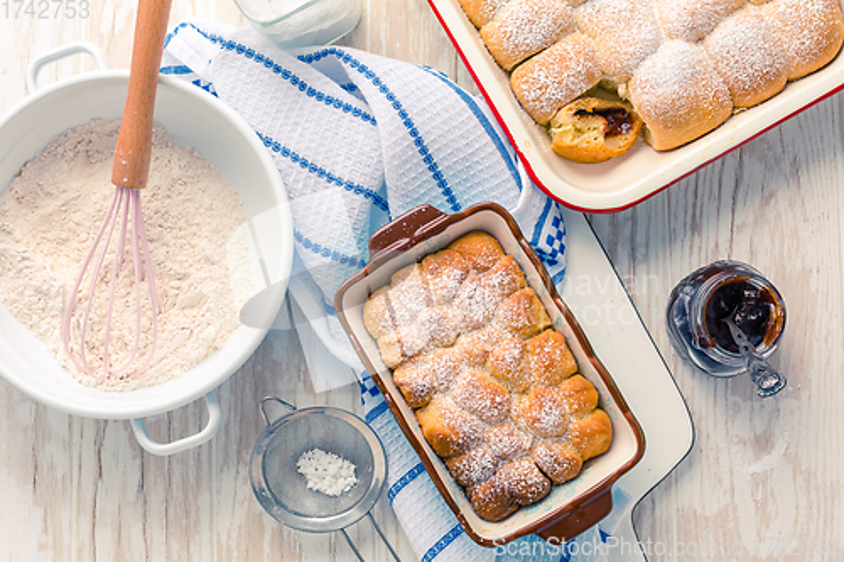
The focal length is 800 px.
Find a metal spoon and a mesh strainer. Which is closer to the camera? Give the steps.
Metal spoon: at (757, 363), depth: about 55.7 cm
Mesh strainer: at (292, 483), depth: about 61.8 cm
Compare the depths: 55.7 < 61.8
Closer to the camera: metal spoon
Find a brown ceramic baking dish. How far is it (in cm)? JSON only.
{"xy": [625, 426], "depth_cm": 55.0}
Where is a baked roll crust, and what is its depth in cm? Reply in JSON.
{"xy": [488, 373], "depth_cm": 55.9}
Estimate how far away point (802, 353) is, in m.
0.63
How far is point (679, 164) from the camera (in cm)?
57.0
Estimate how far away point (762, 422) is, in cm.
63.2
